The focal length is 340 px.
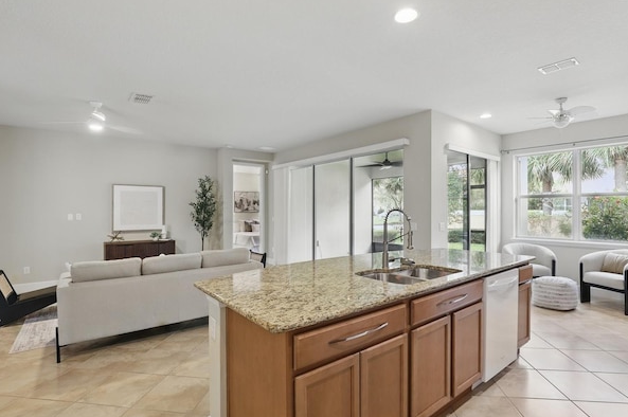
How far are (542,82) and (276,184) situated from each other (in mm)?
5241

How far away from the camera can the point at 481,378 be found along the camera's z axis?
235 cm

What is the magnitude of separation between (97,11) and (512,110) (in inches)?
184

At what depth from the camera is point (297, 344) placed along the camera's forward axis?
1.32m

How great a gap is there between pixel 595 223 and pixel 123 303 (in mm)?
6420

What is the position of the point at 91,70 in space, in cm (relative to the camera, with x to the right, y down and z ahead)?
(-208, -129, 316)

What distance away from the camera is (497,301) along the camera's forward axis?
246 centimetres

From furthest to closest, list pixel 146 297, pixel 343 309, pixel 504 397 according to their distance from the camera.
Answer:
pixel 146 297 > pixel 504 397 > pixel 343 309

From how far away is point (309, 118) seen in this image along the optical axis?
4.88m

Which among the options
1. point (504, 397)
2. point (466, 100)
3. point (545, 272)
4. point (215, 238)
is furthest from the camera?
point (215, 238)

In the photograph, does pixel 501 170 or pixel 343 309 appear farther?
pixel 501 170

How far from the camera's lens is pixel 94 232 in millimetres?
5914

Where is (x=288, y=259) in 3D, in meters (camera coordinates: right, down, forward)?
(-0.55, 1.11, 7.23)

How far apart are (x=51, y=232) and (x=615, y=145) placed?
8807 millimetres

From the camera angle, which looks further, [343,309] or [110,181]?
[110,181]

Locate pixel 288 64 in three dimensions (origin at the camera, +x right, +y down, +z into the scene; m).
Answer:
(-0.23, -1.32, 3.08)

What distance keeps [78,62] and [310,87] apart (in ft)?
7.09

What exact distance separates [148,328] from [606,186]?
642 cm

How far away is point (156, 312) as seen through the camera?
130 inches

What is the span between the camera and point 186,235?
22.4 ft

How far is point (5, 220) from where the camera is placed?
5223mm

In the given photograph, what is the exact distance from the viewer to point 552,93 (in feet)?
12.7

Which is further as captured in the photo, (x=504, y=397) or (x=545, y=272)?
(x=545, y=272)
